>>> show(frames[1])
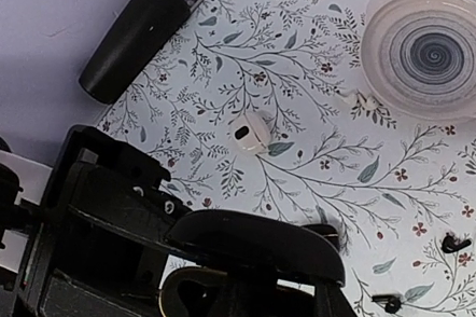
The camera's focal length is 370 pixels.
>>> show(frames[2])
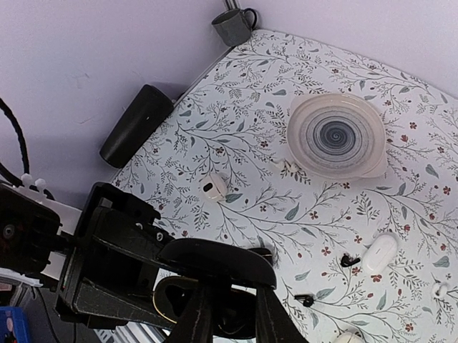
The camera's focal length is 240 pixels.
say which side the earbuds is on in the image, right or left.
Right.
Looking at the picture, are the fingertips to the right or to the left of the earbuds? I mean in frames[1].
Left.
